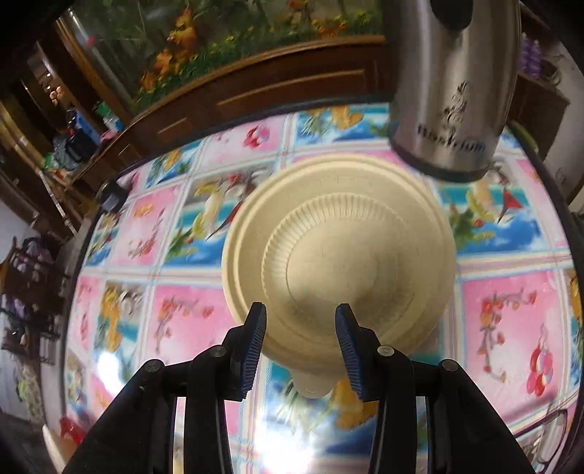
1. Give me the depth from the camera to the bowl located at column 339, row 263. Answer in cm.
16.5 cm.
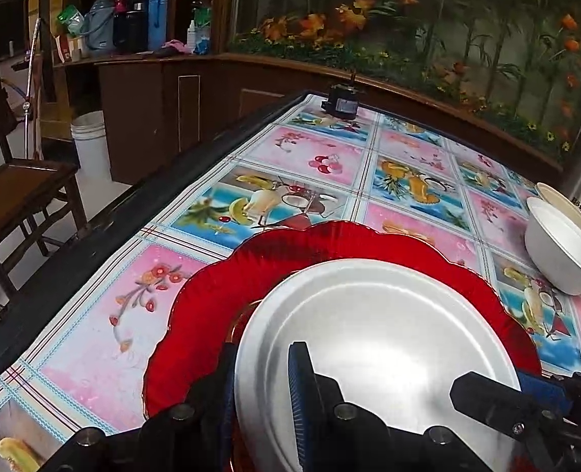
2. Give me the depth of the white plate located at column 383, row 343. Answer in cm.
14.5 cm.
